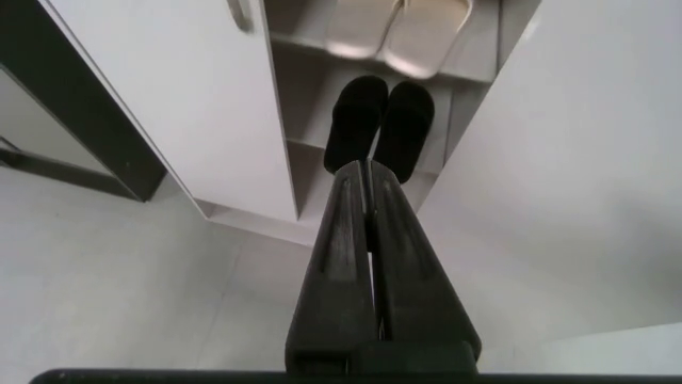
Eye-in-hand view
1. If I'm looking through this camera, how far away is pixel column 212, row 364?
82.7 centimeters
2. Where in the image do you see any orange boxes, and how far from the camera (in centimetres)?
not in this picture
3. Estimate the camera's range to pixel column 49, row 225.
102.5 centimeters
